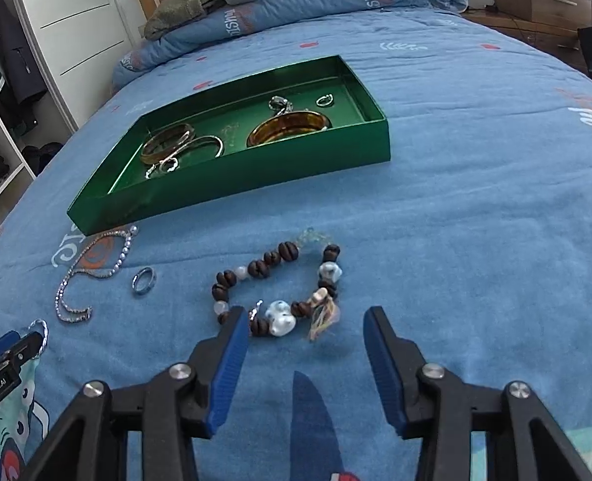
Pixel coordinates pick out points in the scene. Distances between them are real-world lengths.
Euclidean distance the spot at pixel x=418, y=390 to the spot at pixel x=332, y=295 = 8cm
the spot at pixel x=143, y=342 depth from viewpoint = 16cm
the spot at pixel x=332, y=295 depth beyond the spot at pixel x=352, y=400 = 3cm
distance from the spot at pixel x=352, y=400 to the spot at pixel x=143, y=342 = 13cm
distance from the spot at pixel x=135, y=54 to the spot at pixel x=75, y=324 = 134cm
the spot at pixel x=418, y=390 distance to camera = 7cm
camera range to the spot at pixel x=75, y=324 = 19cm
